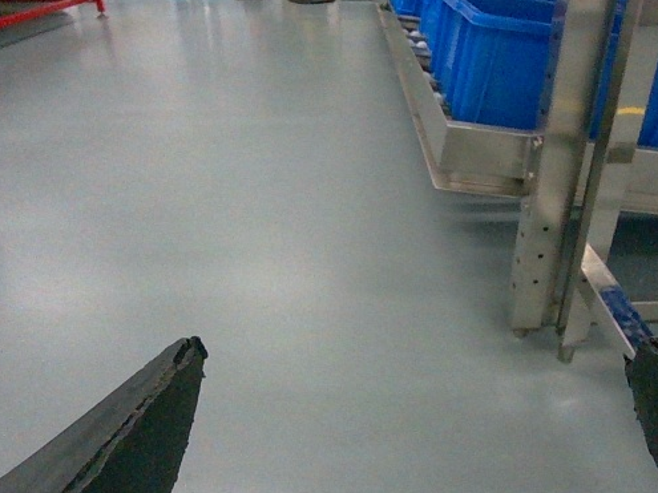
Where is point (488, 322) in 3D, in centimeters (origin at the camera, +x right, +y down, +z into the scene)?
(28.6, 13.6, 93.9)

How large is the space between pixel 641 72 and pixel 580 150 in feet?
0.435

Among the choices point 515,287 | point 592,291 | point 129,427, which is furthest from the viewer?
point 515,287

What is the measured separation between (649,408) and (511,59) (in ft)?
2.433

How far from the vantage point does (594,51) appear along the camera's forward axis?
63.6 centimetres

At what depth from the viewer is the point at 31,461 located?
73mm

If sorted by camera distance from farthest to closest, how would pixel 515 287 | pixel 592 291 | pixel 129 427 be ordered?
pixel 515 287 > pixel 592 291 > pixel 129 427

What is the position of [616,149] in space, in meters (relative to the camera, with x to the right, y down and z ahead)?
(0.366, -0.124, 0.650)

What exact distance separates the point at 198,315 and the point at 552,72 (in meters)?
0.717

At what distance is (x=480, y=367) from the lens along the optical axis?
2.784 feet

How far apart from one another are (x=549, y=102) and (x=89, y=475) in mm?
723

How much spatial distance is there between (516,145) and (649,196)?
24.3 cm

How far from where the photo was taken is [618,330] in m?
0.631

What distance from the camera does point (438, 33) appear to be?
3.213 feet

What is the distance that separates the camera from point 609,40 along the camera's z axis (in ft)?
2.320

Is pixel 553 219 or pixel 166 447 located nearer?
pixel 166 447

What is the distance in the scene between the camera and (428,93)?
909mm

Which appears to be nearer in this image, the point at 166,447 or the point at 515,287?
the point at 166,447

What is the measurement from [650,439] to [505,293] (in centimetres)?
96.4

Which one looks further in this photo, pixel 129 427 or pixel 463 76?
pixel 463 76

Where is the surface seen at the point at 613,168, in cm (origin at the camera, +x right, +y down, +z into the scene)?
(37.0, -10.2, 66.3)

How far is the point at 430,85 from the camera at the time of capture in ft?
3.123

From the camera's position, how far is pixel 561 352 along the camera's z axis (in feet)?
2.763
